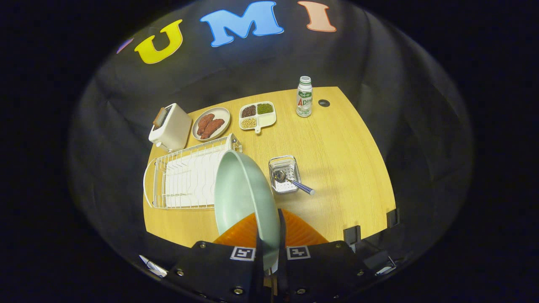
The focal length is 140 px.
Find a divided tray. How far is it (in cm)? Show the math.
Position in the image: (256, 116)
Endpoints: (238, 121), (276, 114)
Size in pixels = sqrt((276 - 238)^2 + (121 - 114)^2) = 39 px
Actual size: about 15.4 cm
Distance = focal length * actual size / size in pixels = 140 * 15.4 / 39 = 55.3 cm
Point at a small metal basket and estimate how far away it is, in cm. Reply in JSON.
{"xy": [287, 170], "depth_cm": 39.7}
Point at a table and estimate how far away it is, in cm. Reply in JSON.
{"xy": [345, 168], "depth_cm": 41.1}
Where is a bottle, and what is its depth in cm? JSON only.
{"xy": [305, 97], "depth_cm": 41.3}
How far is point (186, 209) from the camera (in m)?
0.404
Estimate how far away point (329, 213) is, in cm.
35.9
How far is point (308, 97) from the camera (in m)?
0.409
